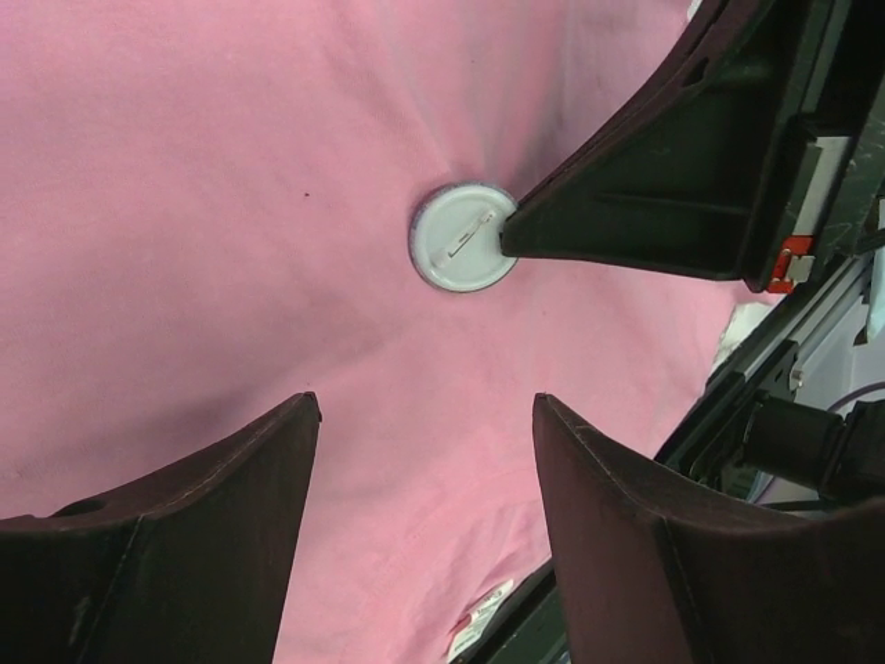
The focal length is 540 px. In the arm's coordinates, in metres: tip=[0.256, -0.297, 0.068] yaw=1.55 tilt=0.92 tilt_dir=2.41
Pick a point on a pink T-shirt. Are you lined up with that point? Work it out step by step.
Pink T-shirt: at (219, 162)
Spot straight below the gripper: (334, 369)
Error right in the picture ≈ -0.033 m
Error up in the picture ≈ 0.066 m
Picture right, in the arm's axes = (cos(yaw), sin(yaw)) = (cos(1.55), sin(1.55)) = (0.021, 1.000)
Picture up, in the arm's axes = (-sin(yaw), cos(yaw)) = (-1.000, 0.021)
Move = error right * picture right + error up * picture up = -0.033 * (0.021, 1.000) + 0.066 * (-1.000, 0.021) = (-0.067, -0.032) m
Goal = tip + move = (0.256, -0.297) + (-0.067, -0.032) = (0.189, -0.329) m
Distance to move = sqrt((-0.067)^2 + (-0.032)^2) = 0.074 m
Lined up (within 0.02 m)? 0.074 >= 0.02, so no
